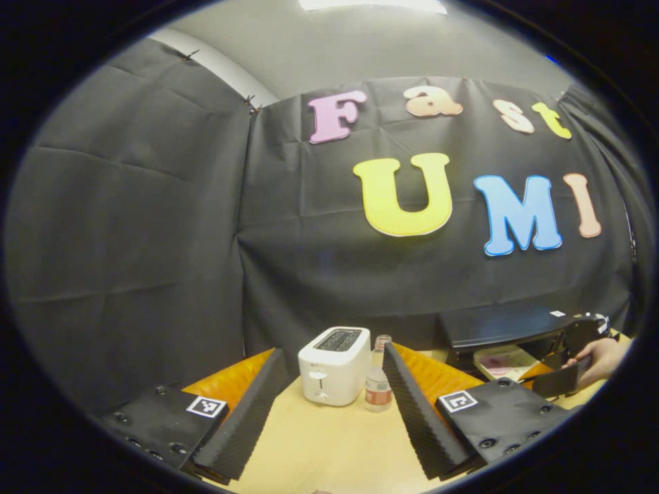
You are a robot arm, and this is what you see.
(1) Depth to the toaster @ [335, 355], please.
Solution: Roughly 40 centimeters
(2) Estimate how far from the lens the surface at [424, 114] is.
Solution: Roughly 73 centimeters
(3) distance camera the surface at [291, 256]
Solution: Roughly 81 centimeters
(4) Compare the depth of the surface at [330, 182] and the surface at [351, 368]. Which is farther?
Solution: The surface at [330, 182]
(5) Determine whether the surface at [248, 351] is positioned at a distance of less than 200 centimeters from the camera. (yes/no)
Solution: Yes
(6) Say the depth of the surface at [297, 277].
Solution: Roughly 80 centimeters
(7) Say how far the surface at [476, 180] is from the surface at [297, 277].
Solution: Roughly 78 centimeters
